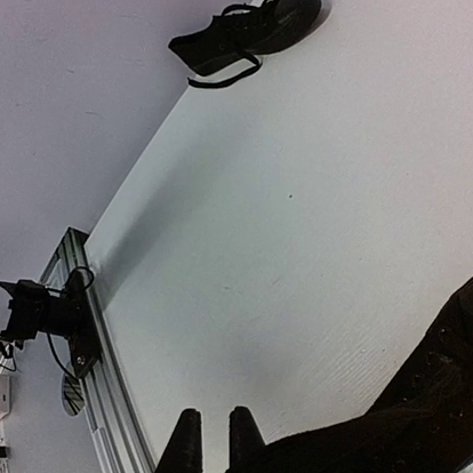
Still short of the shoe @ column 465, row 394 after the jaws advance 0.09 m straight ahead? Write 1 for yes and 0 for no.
0

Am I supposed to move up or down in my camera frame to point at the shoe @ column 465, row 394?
down

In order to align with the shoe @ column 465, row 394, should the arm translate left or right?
right

